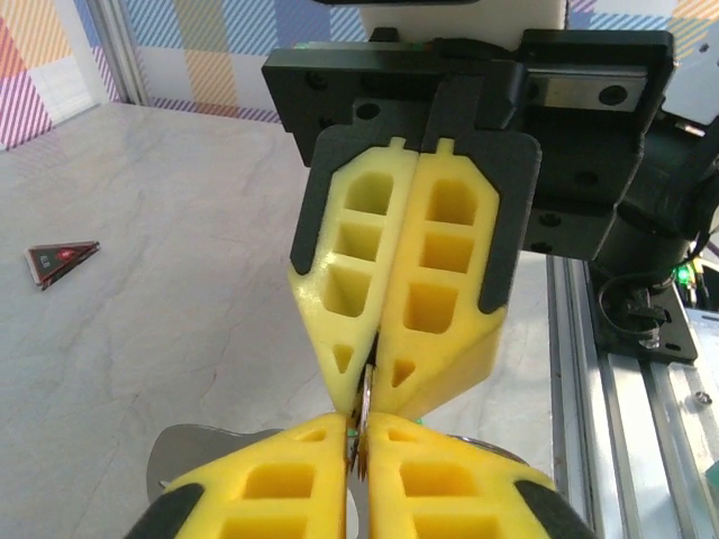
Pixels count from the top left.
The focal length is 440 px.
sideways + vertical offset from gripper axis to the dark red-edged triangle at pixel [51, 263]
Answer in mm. left: 281, down: 99
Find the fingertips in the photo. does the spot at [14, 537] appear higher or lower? lower
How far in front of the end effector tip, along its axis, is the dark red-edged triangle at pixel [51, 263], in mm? 301
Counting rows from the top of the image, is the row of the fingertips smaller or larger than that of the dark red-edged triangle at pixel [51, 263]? larger
